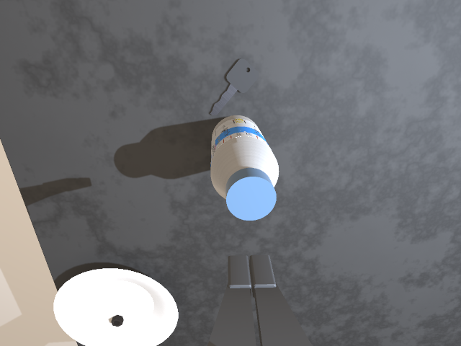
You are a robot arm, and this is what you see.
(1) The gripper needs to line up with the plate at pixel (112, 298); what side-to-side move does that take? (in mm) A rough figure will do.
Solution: The off-center distance of the plate at pixel (112, 298) from the gripper centerline is 154 millimeters to the left.
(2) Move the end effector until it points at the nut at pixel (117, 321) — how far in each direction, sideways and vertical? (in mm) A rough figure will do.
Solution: Along its own axes, the gripper should go toward the nut at pixel (117, 321) by 154 millimeters to the left and 236 millimeters down.
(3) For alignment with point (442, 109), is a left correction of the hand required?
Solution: No
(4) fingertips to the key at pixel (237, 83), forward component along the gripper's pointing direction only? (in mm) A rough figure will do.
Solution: Along the tool axis, the key at pixel (237, 83) sits beyond the tool tip by 159 millimeters.
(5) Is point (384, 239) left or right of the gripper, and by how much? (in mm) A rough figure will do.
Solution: To be in line with point (384, 239), the fingertips should slide 184 millimeters to the right.
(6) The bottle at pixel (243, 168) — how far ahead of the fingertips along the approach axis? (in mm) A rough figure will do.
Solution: Depth-wise, along the approach, the bottle at pixel (243, 168) lies in front of the fingers by 57 millimeters.
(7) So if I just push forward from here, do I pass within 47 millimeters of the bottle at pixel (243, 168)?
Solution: Yes
